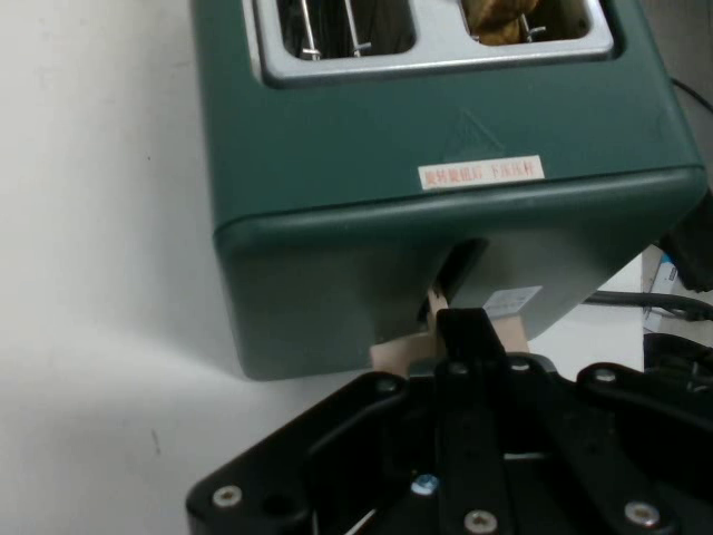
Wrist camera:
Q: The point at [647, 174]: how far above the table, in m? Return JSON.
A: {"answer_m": 0.162}
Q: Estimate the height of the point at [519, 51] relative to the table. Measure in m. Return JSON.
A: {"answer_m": 0.163}
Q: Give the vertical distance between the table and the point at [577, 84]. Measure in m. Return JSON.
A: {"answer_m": 0.163}
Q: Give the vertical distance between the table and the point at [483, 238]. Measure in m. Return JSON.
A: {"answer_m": 0.149}
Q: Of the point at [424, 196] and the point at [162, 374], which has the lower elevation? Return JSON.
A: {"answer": "point at [162, 374]"}
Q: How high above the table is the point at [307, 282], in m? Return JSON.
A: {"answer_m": 0.131}
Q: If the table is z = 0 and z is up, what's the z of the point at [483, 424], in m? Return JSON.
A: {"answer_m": 0.180}
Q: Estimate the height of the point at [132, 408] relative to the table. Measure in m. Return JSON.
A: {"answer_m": 0.000}
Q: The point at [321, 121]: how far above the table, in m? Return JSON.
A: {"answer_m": 0.160}
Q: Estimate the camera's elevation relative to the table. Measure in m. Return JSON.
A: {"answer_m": 0.299}
